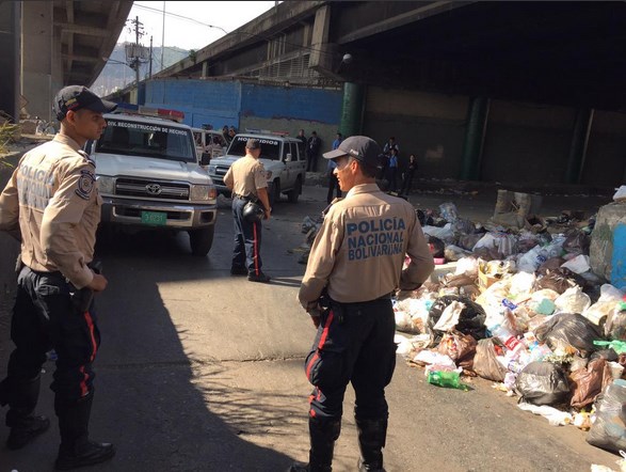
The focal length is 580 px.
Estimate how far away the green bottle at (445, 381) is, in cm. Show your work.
Opposite edges: (427, 381), (467, 385)
Actual size ≈ 35.5 cm
Apparent size = √((467 − 427)² + (385 − 381)²) = 40 px
Depth = focal length × actual size / apparent size = 580 × 35.5 / 40 = 514.8 cm
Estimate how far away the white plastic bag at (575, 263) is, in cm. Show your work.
Opposite edges: (561, 267), (587, 255)
Actual size ≈ 36.6 cm
Apparent size = √((587 − 561)² + (267 − 255)²) = 29 px
Depth = focal length × actual size / apparent size = 580 × 36.6 / 29 = 732.0 cm
